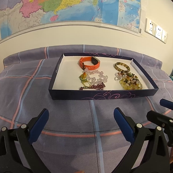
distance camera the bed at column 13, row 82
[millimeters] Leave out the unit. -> 182
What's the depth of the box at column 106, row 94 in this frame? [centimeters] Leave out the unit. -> 16.5
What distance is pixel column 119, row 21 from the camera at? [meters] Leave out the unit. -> 0.261
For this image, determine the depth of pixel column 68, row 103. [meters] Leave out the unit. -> 0.163
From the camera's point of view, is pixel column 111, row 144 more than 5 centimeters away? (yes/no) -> Yes.
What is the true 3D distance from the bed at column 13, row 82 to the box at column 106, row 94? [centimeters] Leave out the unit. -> 27.1
